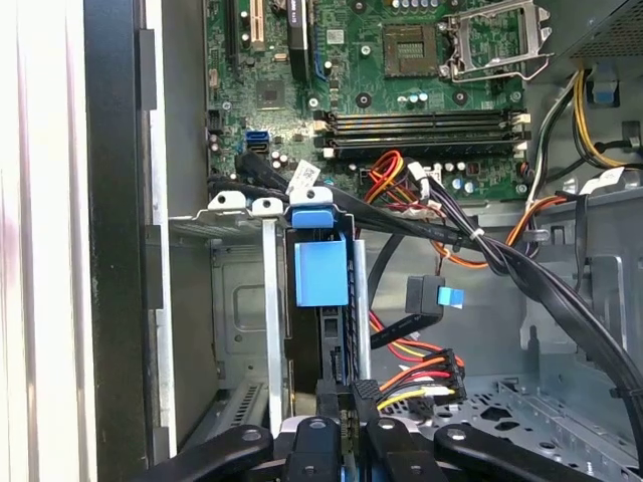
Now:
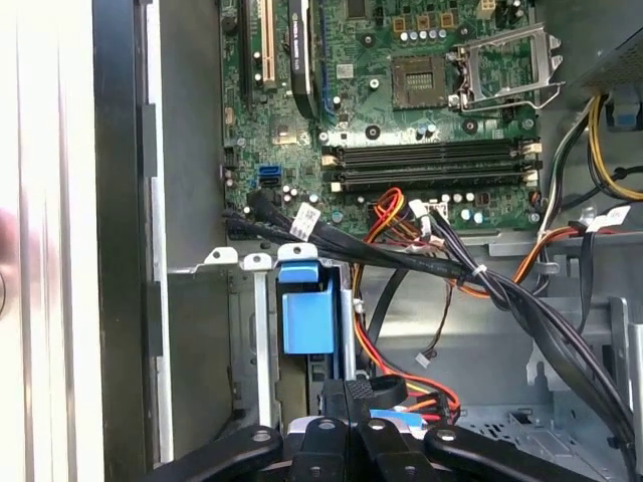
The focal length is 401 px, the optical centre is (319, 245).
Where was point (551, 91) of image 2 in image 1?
[539, 63]
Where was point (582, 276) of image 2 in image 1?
[577, 236]
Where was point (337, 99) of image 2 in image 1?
[328, 64]
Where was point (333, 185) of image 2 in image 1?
[325, 150]
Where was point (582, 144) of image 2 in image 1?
[565, 118]
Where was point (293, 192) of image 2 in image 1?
[283, 158]
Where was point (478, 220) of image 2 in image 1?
[469, 190]
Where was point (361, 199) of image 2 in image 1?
[353, 166]
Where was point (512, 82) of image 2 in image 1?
[501, 55]
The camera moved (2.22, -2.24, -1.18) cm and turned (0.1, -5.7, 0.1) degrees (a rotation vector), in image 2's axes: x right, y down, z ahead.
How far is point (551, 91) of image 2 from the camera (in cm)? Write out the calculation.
Match in image 1: (539, 63)
Lens distortion: small
With the camera's turn undone = (539, 63) rotated by (-0.1, 5.7, -0.1) degrees = (594, 52)
Shift in x = 594 - 551 = 43 px
Pixels from centre = 594 - 319 = 275 px
Depth = (focal length * move right - pixels from centre * move ahead) / shift = (401 * 2.22 - 275 * (-1.18)) / 43 = (890.22 - (-324.5)) / 43 = 1214.72 / 43 = 28.2 cm
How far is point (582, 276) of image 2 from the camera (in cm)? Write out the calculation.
Match in image 1: (577, 236)
Lens distortion: small
With the camera's turn undone = (577, 236) rotated by (-0.1, 5.7, -0.1) degrees = (637, 236)
Shift in x = 637 - 582 = 55 px
Pixels from centre = 637 - 319 = 318 px
Depth = (focal length * move right - pixels from centre * move ahead) / shift = (401 * 2.22 - 318 * (-1.18)) / 55 = (890.22 - (-375.24)) / 55 = 1265.46 / 55 = 23.0 cm
